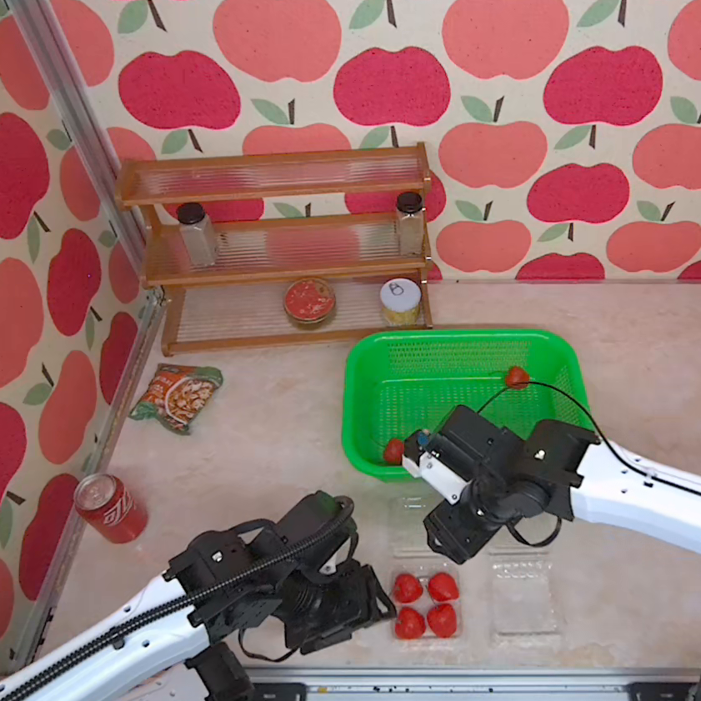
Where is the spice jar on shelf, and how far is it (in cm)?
(410, 214), 100.2 cm
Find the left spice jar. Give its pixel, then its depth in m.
(193, 219), 0.986 m
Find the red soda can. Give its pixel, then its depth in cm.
(103, 501), 81.9 cm
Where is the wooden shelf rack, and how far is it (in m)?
(244, 250), 1.168 m
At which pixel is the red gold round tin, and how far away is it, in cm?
(309, 302), 113.8 cm
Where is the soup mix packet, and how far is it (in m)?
(177, 396), 1.040 m
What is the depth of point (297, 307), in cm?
113.2
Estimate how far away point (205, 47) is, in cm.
91.4
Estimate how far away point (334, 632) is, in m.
0.648
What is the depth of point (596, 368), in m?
1.102
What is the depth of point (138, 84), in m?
0.950
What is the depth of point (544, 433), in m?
0.574
